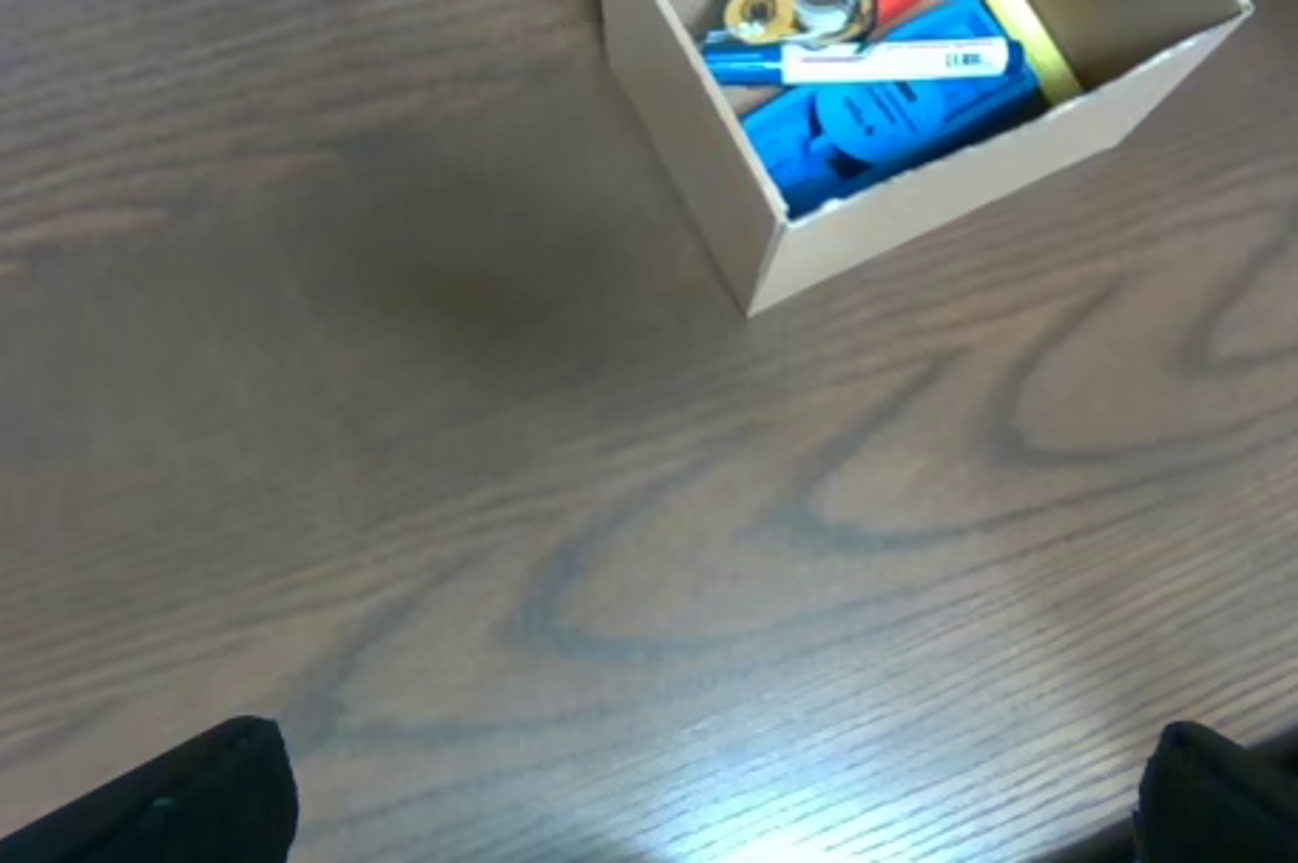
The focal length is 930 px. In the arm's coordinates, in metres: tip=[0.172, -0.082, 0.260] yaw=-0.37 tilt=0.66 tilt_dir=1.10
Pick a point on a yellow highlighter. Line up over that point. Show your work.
Yellow highlighter: pixel (1015, 4)
Spot straight below the gripper: (651, 667)
Offset right in the image ~ 0.151 m
Offset up in the image ~ 0.283 m
Image right, in the arm's axes = (cos(yaw), sin(yaw)) = (cos(-0.37), sin(-0.37)) = (0.932, -0.362)
Image up, in the arm's axes = (-sin(yaw), cos(yaw)) = (0.362, 0.932)
Move = offset right * image right + offset up * image up = 0.151 * (0.932, -0.362) + 0.283 * (0.362, 0.932) = (0.243, 0.209) m
New position = tip + move = (0.172, -0.082) + (0.243, 0.209) = (0.415, 0.127) m
Length of the move = sqrt(0.243**2 + 0.209**2) = 0.321 m
Already lined up (within 0.02 m)? 0.321 >= 0.02, so no
